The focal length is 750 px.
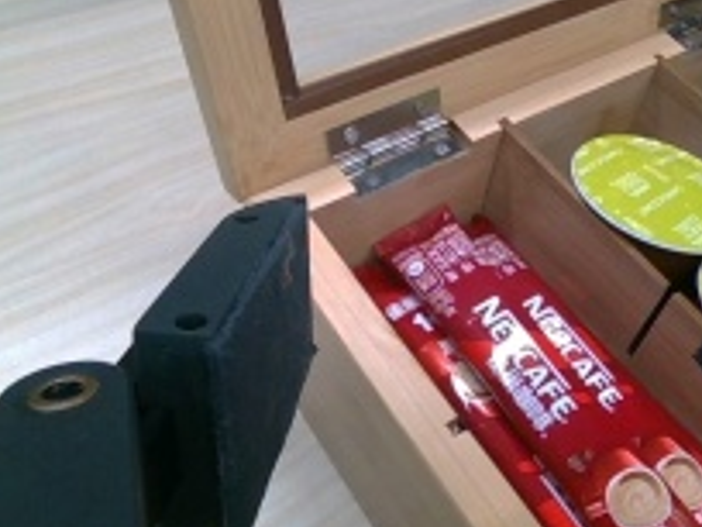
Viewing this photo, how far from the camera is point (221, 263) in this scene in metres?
0.09

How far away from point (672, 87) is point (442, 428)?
0.495 feet

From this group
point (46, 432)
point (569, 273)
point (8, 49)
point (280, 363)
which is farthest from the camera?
point (8, 49)

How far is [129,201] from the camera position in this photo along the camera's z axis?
11.51 inches

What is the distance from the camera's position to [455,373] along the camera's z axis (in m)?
0.20

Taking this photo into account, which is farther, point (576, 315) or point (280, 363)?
point (576, 315)

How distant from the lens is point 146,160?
0.30 meters

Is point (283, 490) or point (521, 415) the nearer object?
point (521, 415)

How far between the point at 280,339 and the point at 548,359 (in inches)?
4.56

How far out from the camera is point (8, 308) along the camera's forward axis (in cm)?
26.4

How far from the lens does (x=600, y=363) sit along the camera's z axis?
0.652 feet

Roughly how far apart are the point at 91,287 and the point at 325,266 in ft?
0.39

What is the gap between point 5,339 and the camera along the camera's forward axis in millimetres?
257

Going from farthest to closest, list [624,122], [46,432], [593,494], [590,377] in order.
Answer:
[624,122]
[590,377]
[593,494]
[46,432]

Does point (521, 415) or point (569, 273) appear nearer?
point (521, 415)

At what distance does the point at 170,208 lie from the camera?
29.1cm

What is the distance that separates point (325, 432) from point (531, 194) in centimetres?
9.3

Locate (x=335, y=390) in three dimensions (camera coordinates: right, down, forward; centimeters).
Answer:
(-0.3, 3.2, 19.6)

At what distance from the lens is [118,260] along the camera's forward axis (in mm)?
276

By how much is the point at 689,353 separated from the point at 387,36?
119 millimetres

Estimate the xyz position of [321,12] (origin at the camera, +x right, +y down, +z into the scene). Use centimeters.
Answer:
(-0.7, -6.7, 19.8)

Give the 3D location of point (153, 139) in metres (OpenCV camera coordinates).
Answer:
(-0.078, -0.050, 0.311)

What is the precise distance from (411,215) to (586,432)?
8.1cm
